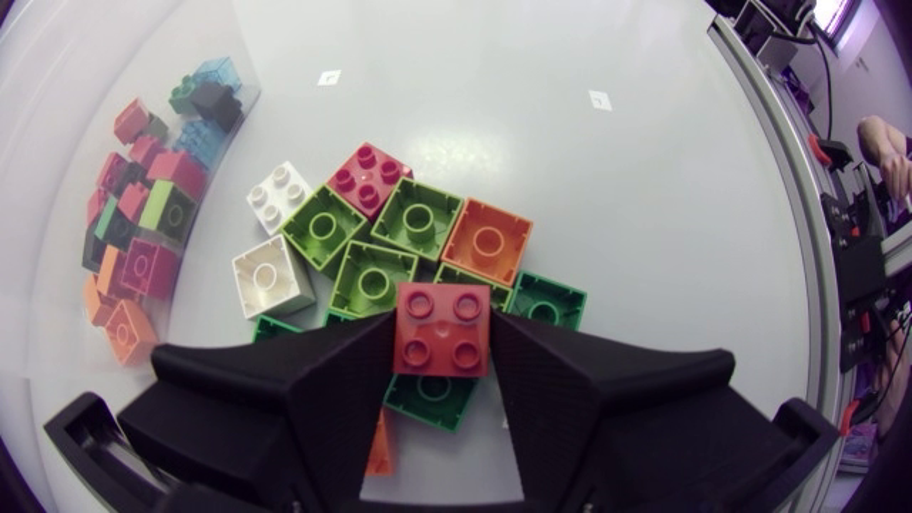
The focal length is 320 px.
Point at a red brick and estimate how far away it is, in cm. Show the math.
Position in the image: (443, 328)
Opposite edges: (440, 377), (444, 284)
Size in the image = √((444 - 440)² + (377 - 284)²) = 93 px
Actual size ≈ 3.2 cm
Distance = focal length · actual size / size in the image = 320 · 3.2 / 93 = 11.0 cm
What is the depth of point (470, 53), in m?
0.213
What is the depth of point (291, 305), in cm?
13.3
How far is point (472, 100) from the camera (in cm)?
19.5
